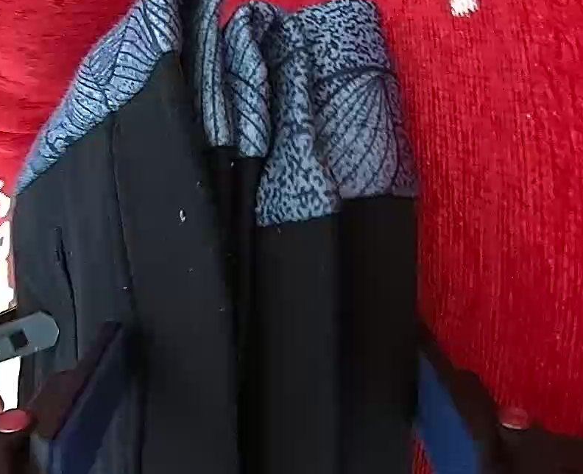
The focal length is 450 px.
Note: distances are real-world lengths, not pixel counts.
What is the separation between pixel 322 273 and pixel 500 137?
56 mm

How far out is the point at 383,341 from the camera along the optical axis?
0.341 ft

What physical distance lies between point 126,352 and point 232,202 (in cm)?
4.7

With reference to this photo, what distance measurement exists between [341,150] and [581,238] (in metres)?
0.061

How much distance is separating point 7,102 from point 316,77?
11.03 inches

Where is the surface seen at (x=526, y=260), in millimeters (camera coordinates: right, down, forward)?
(56, 6, 97)

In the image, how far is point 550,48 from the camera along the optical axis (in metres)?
0.090

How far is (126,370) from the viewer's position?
0.107 metres

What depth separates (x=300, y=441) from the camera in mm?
98

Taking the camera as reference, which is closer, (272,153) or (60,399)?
(60,399)

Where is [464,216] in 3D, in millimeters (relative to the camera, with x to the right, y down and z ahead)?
(44, -5, 109)

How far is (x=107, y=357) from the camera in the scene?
9.7cm

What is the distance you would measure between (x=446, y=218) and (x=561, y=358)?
0.153 ft

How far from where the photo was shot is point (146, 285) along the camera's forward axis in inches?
4.39

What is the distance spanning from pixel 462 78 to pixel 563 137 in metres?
0.032

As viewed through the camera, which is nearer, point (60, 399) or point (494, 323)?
point (60, 399)

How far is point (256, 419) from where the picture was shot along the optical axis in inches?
4.07

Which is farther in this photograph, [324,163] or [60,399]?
[324,163]

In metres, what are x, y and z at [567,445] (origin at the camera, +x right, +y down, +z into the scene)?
(0.055, 0.042, 0.071)

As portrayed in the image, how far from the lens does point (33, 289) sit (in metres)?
0.201

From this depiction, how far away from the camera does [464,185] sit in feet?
0.359
